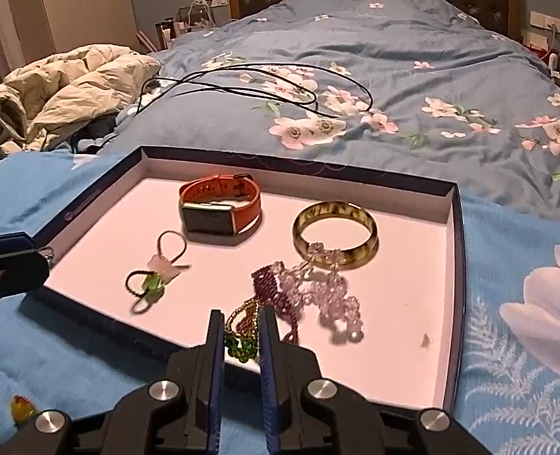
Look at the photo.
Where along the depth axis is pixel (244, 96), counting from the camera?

That's 0.631 m.

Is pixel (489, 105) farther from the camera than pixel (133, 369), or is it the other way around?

Probably pixel (489, 105).

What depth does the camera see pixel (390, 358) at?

The camera is 0.188 m from pixel (390, 358).

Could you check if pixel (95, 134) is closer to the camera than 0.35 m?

No.

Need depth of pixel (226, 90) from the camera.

Pixel (226, 90) sits about 0.649 m away.

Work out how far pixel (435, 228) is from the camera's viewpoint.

About 0.268 m from the camera.

